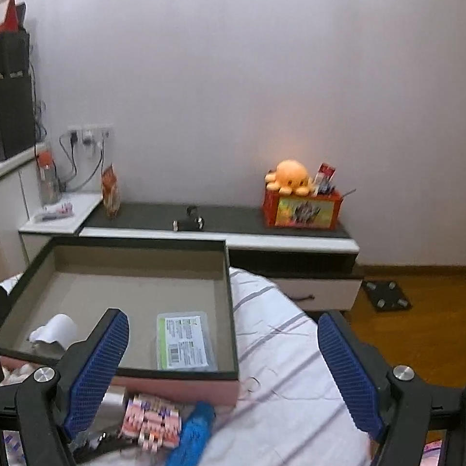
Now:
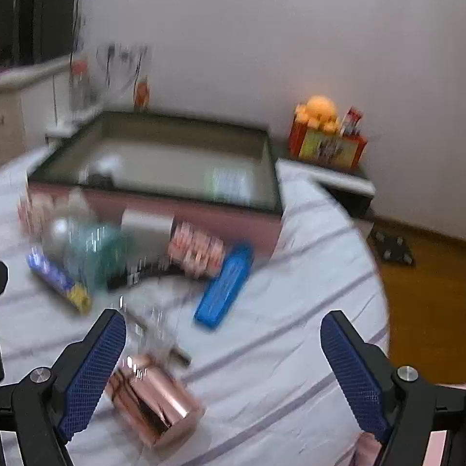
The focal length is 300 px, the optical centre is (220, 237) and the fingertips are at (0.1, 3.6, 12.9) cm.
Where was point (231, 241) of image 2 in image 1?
[189, 404]
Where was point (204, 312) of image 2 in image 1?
out of view
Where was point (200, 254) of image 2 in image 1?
[153, 435]
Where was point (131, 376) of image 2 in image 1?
out of view
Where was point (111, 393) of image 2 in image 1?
out of view
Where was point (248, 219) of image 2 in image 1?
[201, 387]
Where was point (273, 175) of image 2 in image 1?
[230, 315]
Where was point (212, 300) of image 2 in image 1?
out of view
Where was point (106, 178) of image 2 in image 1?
[53, 345]
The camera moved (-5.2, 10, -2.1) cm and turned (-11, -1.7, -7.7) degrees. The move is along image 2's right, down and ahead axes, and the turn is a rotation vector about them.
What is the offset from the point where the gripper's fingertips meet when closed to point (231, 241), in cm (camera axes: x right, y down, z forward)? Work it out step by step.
In image 1: (189, 404)
Lens distortion: too large to triangulate
Estimated depth ~ 30.4 cm
Right of the camera = (x - centre x) * depth / focal length = (231 - 220) * 30.4 / 300 = 1.1 cm
Down from the camera = (y - centre y) * depth / focal length = (241 - 237) * 30.4 / 300 = 0.4 cm
Offset = (right, down, depth) - fingertips = (1.1, 0.4, 30.4) - (0.1, 3.6, 12.9) = (1.0, -3.2, 17.5) cm
If I closed now, would that point be between the fingertips? no
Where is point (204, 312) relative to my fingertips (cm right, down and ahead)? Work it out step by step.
In image 1: out of view, so can't triangulate
Estimated depth ~ 24.1 cm
Right of the camera ~ -1.3 cm
Down from the camera ~ 6.2 cm
Offset = (right, down, depth) - fingertips = (-1.3, 6.2, 24.1) - (0.1, 3.6, 12.9) = (-1.4, 2.6, 11.2) cm
If I closed now, would that point be between the fingertips? no
